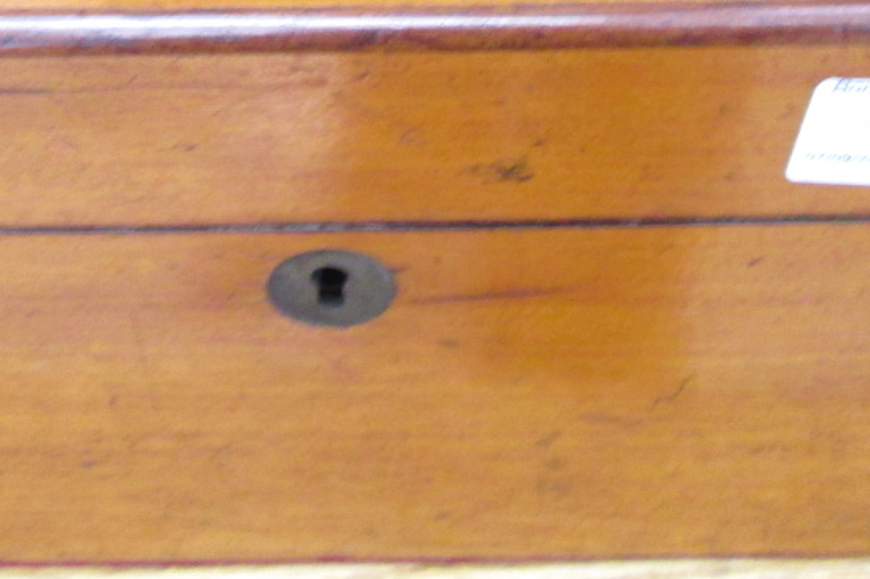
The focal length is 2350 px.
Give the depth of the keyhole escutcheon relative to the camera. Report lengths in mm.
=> approx. 355mm
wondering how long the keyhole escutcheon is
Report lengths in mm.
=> approx. 19mm
